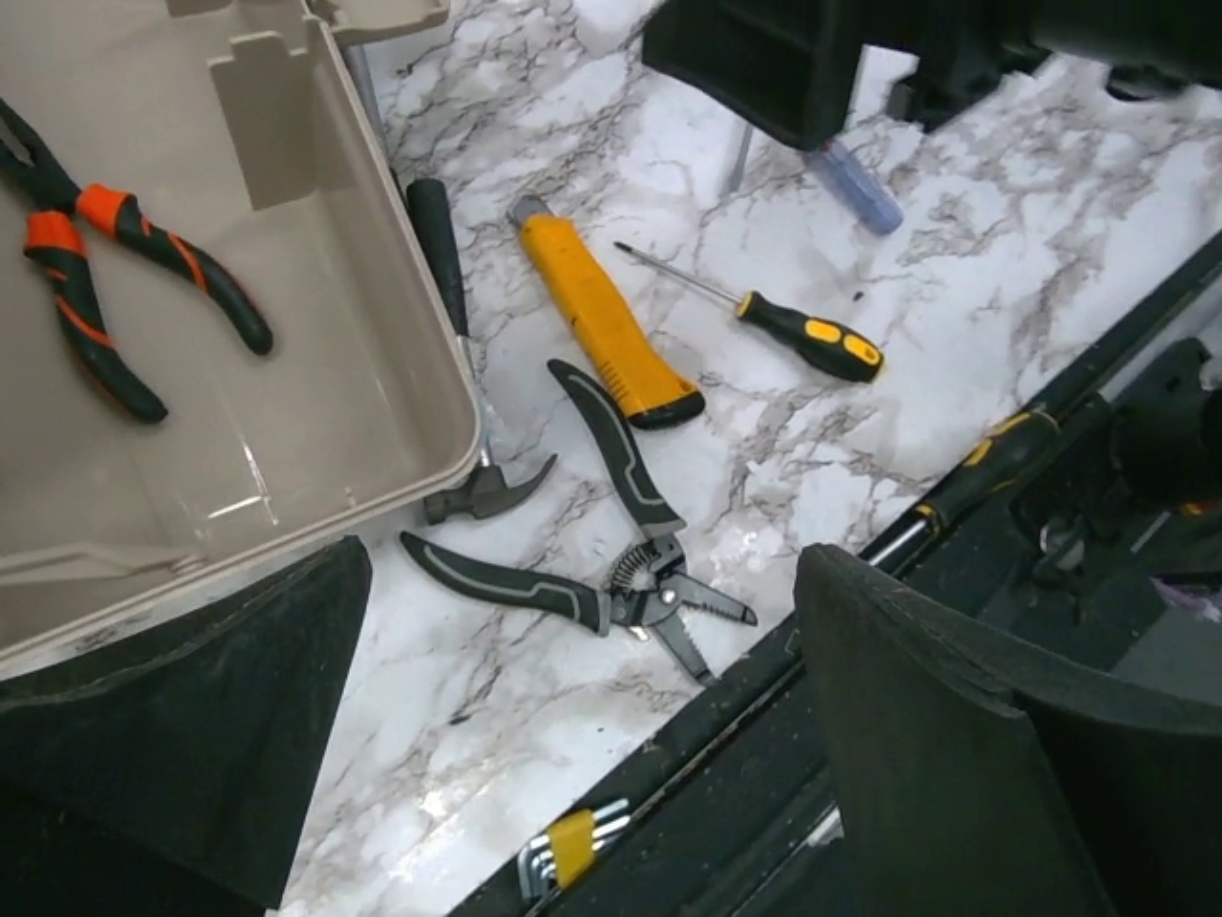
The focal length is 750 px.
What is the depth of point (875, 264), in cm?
43.8
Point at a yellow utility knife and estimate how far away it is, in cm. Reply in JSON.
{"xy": [652, 392], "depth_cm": 36.1}
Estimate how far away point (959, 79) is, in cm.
18.7
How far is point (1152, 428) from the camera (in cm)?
43.8
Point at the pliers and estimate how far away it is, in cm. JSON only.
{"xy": [31, 167], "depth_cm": 30.6}
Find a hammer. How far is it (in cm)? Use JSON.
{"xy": [482, 495], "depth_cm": 34.0}
